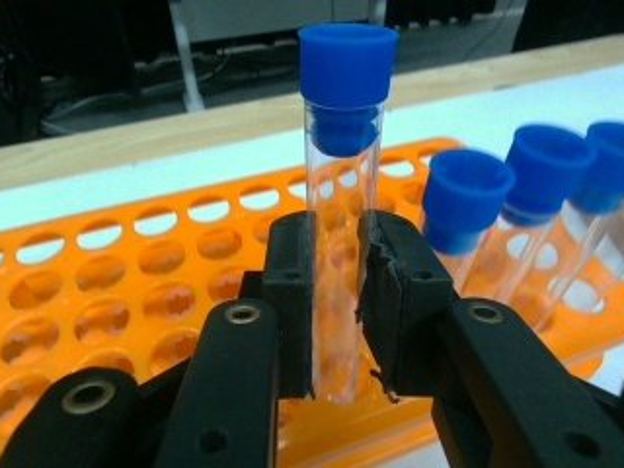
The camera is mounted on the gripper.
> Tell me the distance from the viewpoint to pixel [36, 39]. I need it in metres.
1.565 m
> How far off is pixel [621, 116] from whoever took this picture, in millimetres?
340 mm
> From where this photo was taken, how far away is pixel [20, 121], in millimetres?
1338 mm
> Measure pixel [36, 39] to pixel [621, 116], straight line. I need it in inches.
74.6 in
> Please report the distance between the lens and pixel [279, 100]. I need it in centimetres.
40.1 cm
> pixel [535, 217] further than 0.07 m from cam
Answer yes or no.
yes
